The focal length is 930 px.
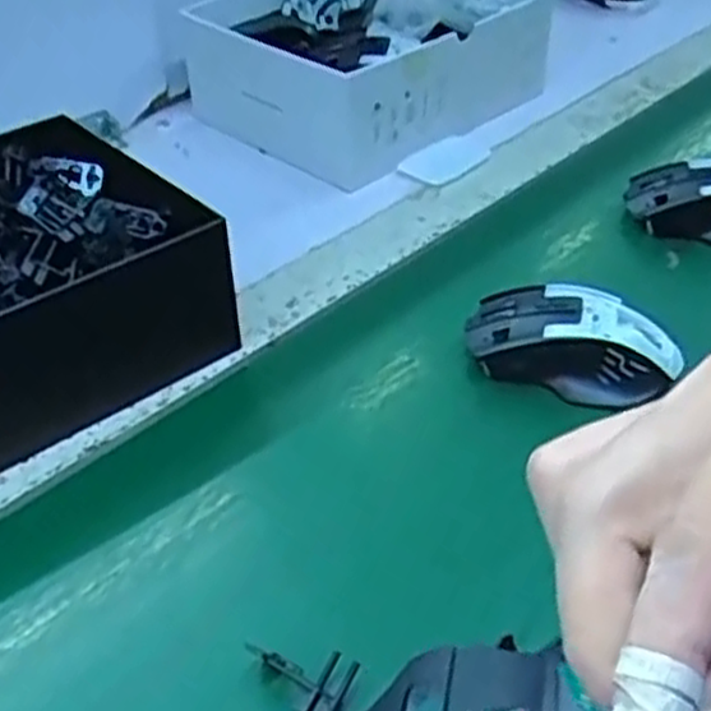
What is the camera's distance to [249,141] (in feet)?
2.44

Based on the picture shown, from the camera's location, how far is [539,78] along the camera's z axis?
0.79 meters

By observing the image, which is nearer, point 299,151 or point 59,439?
point 59,439

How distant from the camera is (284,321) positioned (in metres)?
0.56

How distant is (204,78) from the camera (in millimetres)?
757

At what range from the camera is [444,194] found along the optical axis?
67.2cm

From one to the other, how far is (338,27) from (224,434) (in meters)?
0.40

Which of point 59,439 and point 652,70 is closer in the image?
point 59,439

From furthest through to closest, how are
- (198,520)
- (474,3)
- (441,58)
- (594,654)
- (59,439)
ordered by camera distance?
(474,3)
(441,58)
(59,439)
(198,520)
(594,654)

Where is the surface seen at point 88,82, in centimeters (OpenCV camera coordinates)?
(-23.5, -24.0, 82.0)

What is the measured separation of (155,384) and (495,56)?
15.73 inches

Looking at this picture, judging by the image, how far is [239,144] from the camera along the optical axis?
74.4 cm

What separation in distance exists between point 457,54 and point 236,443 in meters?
0.37

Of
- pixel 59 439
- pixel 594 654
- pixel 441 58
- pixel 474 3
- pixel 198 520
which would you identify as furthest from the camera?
pixel 474 3

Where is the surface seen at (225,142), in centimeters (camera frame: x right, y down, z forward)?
(-10.4, -17.1, 74.4)

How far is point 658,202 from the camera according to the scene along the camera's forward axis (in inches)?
24.10

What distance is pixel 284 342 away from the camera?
0.54 m

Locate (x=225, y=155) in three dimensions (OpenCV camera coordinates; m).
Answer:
(-0.102, -0.157, 0.728)

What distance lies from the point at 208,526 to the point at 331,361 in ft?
0.44

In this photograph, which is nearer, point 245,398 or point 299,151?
point 245,398

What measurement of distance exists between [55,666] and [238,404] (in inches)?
6.74

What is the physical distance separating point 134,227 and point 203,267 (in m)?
0.05

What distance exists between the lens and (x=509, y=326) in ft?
1.66
